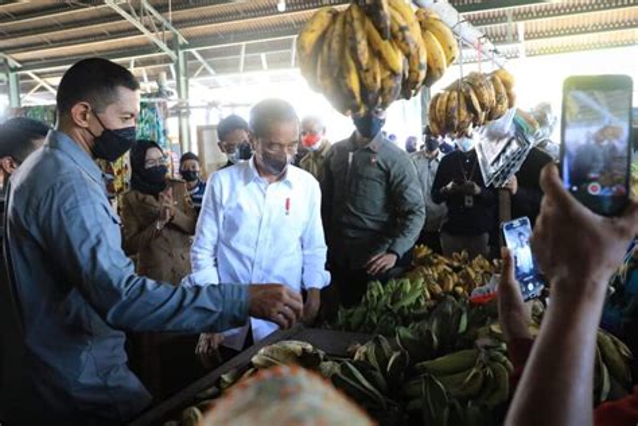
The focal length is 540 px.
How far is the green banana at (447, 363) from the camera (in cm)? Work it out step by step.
Edges: (416, 370), (478, 354)
Physical span ~ 17.4 cm
Span in pixels = sqrt((478 - 416)**2 + (370 - 354)**2) = 64 px
Depth = focal length * physical span / span in pixels = 540 * 17.4 / 64 = 146.8 cm
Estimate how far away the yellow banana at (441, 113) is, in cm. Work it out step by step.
Edges: (443, 91), (440, 134)
Physical span ~ 20.9 cm
Span in pixels = sqrt((443 - 440)**2 + (134 - 91)**2) = 43 px
Depth = focal length * physical span / span in pixels = 540 * 20.9 / 43 = 262.5 cm
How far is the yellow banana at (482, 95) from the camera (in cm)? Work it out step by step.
Edges: (469, 74), (491, 117)
Physical span ~ 23.1 cm
Span in pixels = sqrt((491 - 469)**2 + (117 - 74)**2) = 48 px
Depth = focal length * physical span / span in pixels = 540 * 23.1 / 48 = 259.9 cm
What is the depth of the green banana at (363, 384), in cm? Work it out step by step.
Edges: (338, 367), (385, 407)
Physical span ~ 15.7 cm
Span in pixels = sqrt((385 - 338)**2 + (407 - 367)**2) = 62 px
Depth = focal length * physical span / span in pixels = 540 * 15.7 / 62 = 136.7 cm
